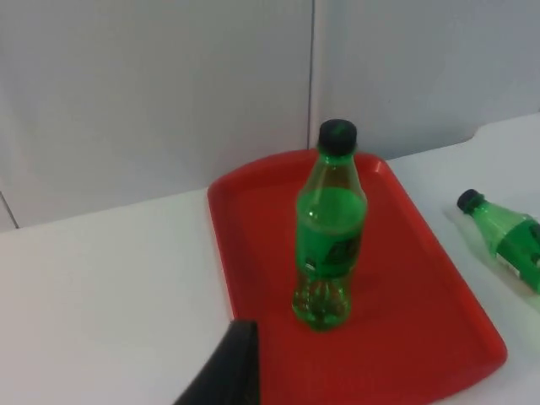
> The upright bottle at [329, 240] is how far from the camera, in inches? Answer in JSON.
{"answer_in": 17.2}
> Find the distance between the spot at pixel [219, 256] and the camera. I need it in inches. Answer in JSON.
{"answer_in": 23.8}
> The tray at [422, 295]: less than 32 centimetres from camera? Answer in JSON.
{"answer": false}
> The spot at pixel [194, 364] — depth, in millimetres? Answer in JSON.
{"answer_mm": 522}
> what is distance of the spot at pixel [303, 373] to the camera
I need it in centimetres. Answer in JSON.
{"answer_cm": 50.9}
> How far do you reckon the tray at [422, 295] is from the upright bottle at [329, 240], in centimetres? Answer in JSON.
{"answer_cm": 19.3}
